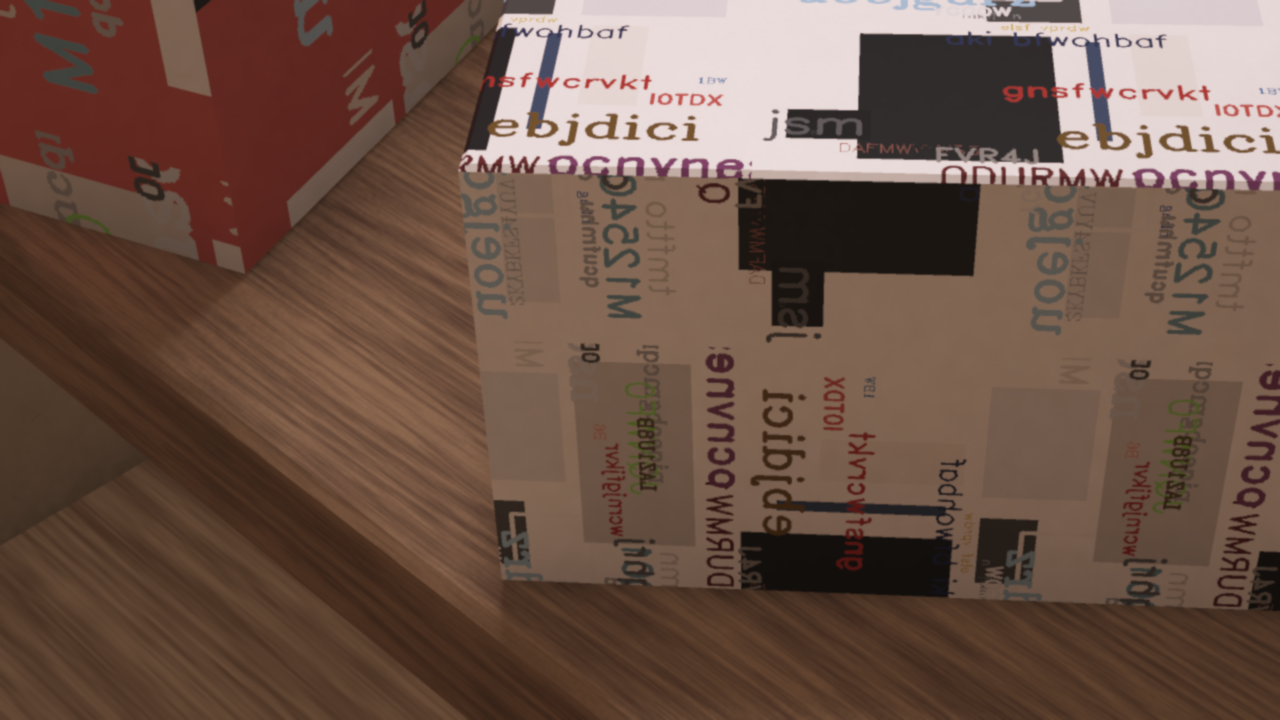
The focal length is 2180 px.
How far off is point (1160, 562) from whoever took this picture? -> Approx. 31.5 centimetres.
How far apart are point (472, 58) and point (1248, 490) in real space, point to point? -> Approx. 20.2 centimetres.
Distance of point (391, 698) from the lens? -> Approx. 118.4 centimetres.
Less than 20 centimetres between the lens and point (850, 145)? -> Nope.
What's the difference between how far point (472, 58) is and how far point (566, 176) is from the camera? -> Approx. 16.6 centimetres.
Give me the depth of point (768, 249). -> Approx. 28.6 centimetres.
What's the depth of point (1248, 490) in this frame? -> Approx. 30.5 centimetres.
